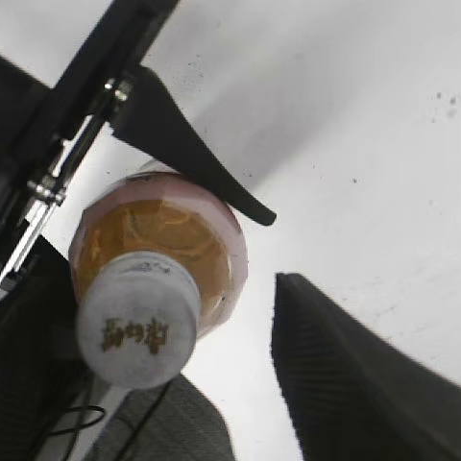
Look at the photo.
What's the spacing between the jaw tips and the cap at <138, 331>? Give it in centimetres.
Something like 1.3 cm.
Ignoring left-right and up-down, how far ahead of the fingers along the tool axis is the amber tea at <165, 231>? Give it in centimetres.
2.8 cm or so.
